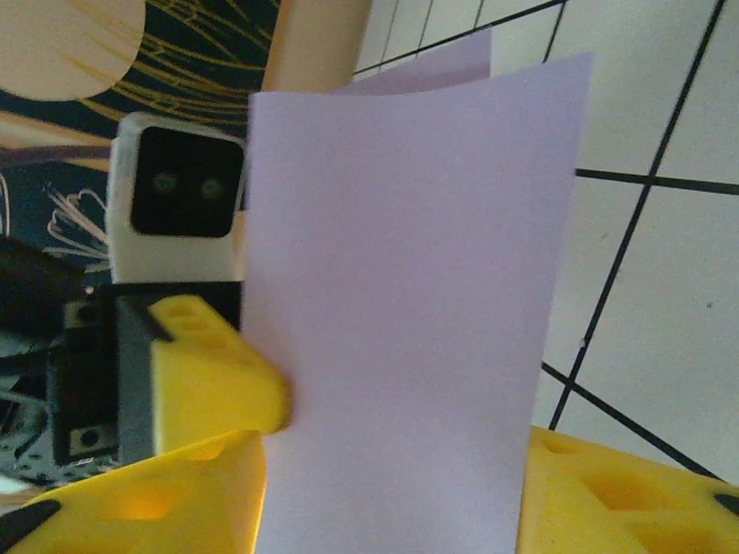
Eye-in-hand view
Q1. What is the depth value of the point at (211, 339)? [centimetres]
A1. 12.6

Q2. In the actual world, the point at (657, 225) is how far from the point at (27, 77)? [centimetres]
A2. 71.5

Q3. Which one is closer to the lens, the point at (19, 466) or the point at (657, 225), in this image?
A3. point at (657, 225)

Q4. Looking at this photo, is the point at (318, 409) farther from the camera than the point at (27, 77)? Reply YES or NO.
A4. NO

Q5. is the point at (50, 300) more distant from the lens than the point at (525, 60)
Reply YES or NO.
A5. NO

